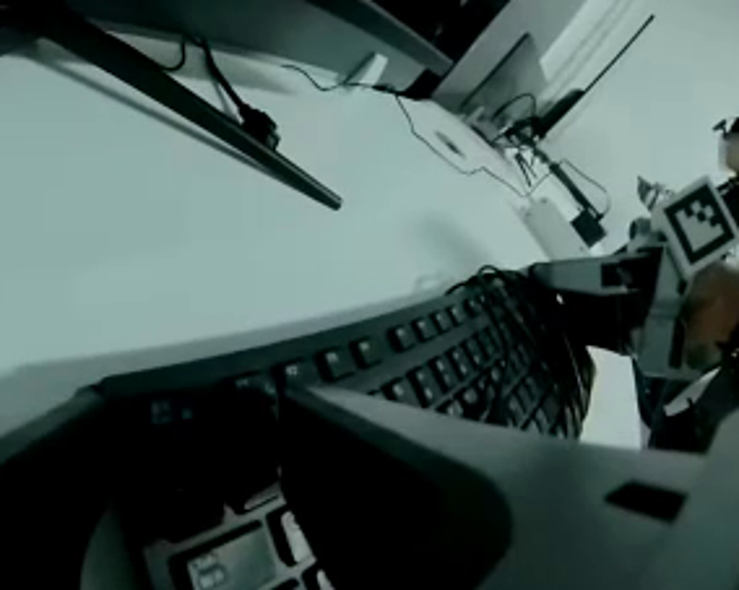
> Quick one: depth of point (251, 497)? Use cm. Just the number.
11.2
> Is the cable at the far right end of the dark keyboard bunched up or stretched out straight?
It is bunched up in loops on top of the keys.
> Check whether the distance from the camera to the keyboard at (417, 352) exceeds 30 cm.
no
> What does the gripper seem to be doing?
It seems to be reaching for or handling the keyboard, alongside another gripper at the far end.
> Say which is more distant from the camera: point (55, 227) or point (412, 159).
point (412, 159)
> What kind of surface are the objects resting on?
They are resting on a plain, pale desk or tabletop.
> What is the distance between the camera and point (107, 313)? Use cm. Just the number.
11.5
